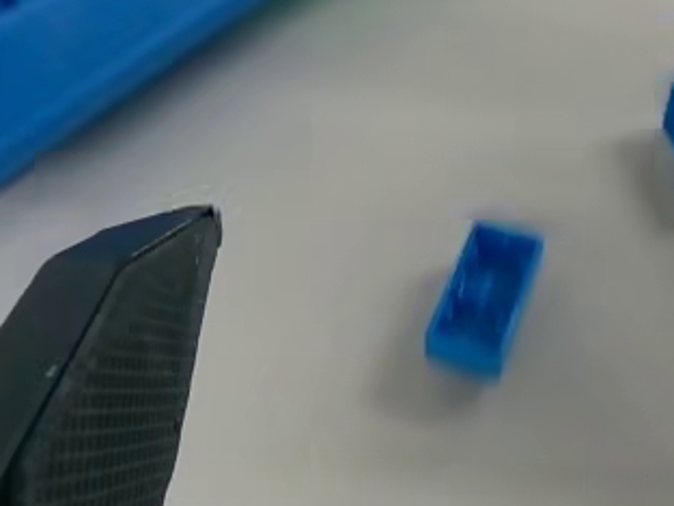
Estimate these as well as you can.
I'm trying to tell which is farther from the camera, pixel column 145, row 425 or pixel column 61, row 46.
pixel column 61, row 46
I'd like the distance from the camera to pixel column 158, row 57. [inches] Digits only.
8.5
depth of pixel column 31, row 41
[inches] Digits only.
7.9
